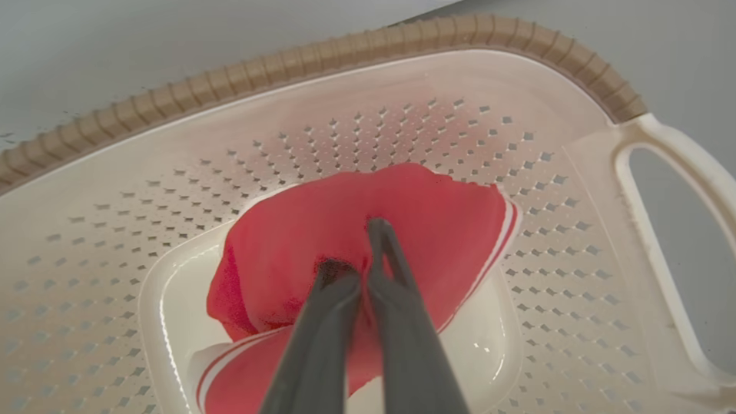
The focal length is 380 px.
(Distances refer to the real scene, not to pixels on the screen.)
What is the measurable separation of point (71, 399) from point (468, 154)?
0.246 metres

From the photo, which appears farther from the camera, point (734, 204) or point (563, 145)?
point (563, 145)

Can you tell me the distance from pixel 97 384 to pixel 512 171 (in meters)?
0.257

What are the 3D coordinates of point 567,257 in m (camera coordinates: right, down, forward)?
(0.115, 0.029, 0.217)

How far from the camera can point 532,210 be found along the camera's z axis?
0.743 feet

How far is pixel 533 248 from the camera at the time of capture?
239 millimetres

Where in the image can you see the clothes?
(420, 226)

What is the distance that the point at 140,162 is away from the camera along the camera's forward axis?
16.0 centimetres

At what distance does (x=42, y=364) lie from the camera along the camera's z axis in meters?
0.171

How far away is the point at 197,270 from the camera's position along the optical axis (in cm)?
26.6

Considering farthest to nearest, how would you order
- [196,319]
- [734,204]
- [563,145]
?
1. [196,319]
2. [563,145]
3. [734,204]

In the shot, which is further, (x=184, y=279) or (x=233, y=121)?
(x=184, y=279)

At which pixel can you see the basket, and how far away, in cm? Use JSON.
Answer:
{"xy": [420, 118], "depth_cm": 19.2}

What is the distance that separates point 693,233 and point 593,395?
16.3cm

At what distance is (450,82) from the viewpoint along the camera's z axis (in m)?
0.165

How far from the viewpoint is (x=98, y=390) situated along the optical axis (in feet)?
0.648

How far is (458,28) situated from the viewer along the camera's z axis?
0.137 m

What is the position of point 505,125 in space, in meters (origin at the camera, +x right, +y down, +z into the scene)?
(0.071, -0.042, 0.195)

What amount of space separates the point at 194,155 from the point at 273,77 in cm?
5.8
